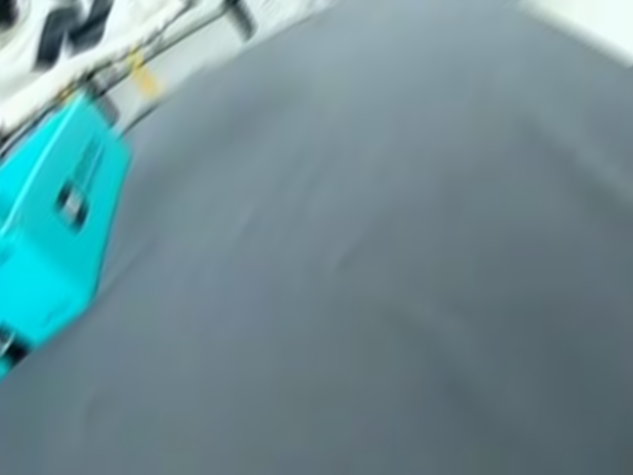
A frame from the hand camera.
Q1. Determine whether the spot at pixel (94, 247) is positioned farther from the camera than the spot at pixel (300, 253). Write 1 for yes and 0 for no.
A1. 1

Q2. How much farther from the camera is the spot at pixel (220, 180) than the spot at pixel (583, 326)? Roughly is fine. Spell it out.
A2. Thirty-five centimetres.

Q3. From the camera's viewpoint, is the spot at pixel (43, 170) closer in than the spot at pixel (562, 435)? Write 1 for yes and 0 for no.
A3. 0

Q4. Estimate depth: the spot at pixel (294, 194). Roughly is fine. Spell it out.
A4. Fifty-three centimetres.

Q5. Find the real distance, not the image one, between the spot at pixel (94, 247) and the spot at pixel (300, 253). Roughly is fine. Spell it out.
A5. Thirty-six centimetres.

